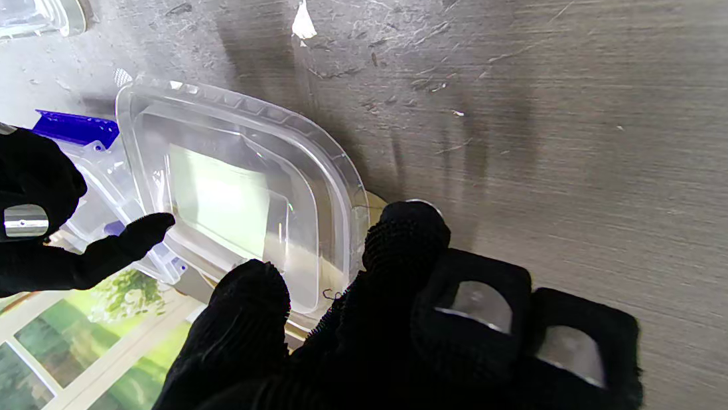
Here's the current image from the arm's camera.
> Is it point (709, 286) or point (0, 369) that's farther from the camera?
point (0, 369)
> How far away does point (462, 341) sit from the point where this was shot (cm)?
~7.9 centimeters
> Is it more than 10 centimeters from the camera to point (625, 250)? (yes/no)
yes
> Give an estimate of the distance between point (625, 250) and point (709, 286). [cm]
~3.0 centimeters
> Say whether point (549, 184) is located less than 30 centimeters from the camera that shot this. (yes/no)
yes
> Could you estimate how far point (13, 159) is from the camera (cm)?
~16.4 centimeters
